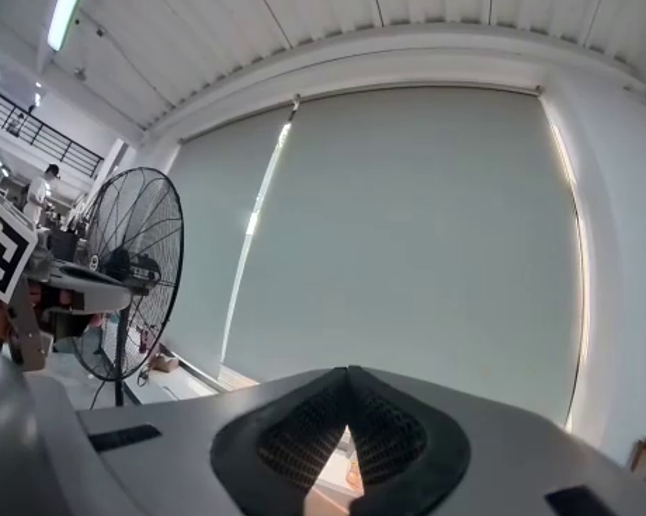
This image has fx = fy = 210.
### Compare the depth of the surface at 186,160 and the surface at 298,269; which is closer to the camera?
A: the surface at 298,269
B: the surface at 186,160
A

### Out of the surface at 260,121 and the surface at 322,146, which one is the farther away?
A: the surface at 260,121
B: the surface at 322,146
A

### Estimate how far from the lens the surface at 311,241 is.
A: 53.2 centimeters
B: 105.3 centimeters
B

